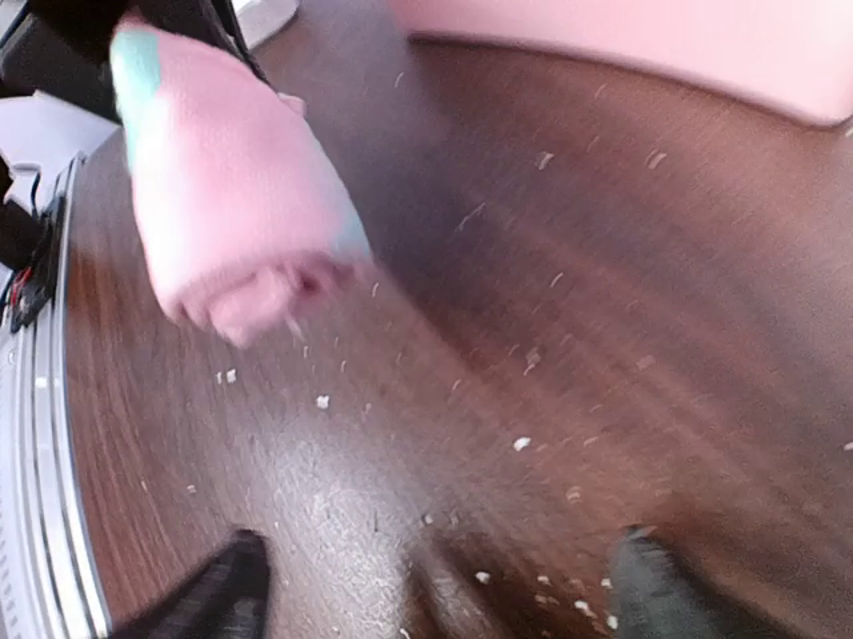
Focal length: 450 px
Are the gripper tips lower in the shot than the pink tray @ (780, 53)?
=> yes
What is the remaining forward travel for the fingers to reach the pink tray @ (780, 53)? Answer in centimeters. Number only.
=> 9.7
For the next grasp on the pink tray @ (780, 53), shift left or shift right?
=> right
